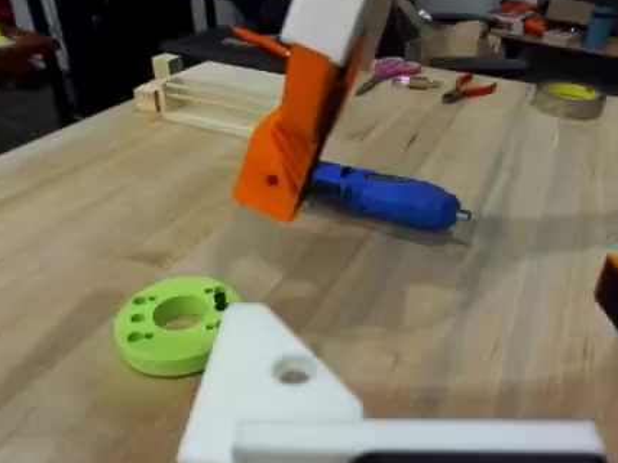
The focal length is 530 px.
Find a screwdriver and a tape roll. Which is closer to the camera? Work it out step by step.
Screwdriver: pixel (400, 200), depth ≈ 49.7 cm
Tape roll: pixel (563, 99), depth ≈ 78.7 cm
Depths: 49.7 < 78.7
Closer: screwdriver
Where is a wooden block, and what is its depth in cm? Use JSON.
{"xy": [165, 62], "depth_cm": 75.8}
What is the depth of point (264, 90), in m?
0.688
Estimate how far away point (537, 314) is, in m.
0.422
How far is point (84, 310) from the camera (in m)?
0.405
